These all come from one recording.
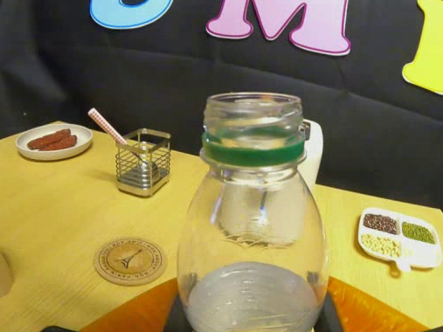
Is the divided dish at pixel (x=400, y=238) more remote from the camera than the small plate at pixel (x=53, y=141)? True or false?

False.

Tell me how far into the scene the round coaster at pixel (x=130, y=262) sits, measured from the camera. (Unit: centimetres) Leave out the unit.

32.6

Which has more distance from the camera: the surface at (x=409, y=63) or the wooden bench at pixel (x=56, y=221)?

surface at (x=409, y=63)

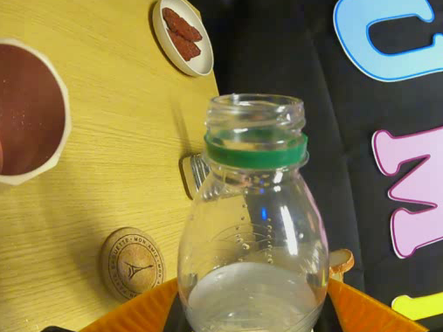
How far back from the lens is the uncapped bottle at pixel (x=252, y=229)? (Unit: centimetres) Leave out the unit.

9.0

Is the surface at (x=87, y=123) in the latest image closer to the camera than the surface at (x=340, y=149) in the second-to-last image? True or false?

True.

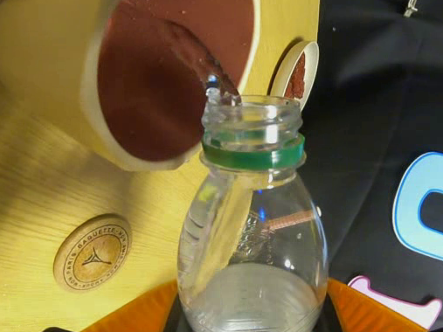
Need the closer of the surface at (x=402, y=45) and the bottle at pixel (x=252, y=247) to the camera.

bottle at pixel (x=252, y=247)

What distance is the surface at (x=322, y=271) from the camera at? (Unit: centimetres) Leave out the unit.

9.7

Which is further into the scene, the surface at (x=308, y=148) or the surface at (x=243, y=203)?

surface at (x=308, y=148)

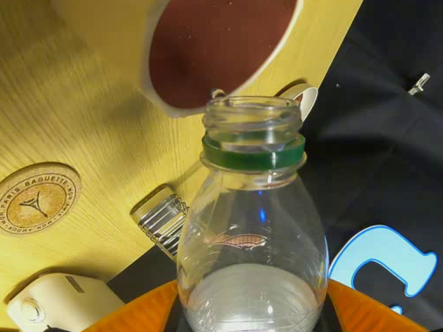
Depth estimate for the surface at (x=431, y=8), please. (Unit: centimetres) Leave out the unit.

60.3

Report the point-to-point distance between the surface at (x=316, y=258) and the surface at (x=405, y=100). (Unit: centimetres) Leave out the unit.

94.5

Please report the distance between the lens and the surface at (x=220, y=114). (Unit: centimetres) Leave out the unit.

8.5

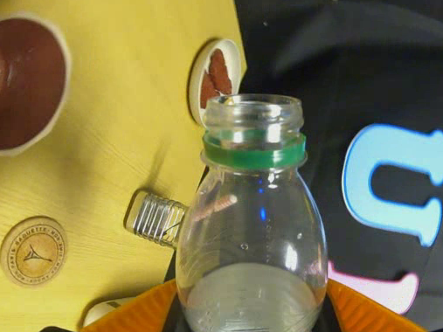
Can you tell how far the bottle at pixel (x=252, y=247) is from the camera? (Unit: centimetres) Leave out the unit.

8.9

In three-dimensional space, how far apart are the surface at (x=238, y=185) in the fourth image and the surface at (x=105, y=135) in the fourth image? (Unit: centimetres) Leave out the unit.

18.7

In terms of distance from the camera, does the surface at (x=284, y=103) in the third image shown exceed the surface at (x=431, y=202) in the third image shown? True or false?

False.

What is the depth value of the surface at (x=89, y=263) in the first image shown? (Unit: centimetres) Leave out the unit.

31.1

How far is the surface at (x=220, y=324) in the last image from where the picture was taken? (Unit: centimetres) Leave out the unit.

9.5

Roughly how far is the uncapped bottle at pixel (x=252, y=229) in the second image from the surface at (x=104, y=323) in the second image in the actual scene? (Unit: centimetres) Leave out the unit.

7.5

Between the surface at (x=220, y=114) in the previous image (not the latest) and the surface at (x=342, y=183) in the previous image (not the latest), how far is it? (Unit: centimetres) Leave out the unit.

68.3

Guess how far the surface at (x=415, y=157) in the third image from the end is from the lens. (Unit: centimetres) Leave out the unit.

56.9

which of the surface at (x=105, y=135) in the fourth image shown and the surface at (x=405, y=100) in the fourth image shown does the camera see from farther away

surface at (x=405, y=100) in the fourth image shown

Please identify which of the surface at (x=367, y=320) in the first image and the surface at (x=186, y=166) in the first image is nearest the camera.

surface at (x=367, y=320) in the first image

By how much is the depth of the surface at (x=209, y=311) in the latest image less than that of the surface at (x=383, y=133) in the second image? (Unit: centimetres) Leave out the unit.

45.6

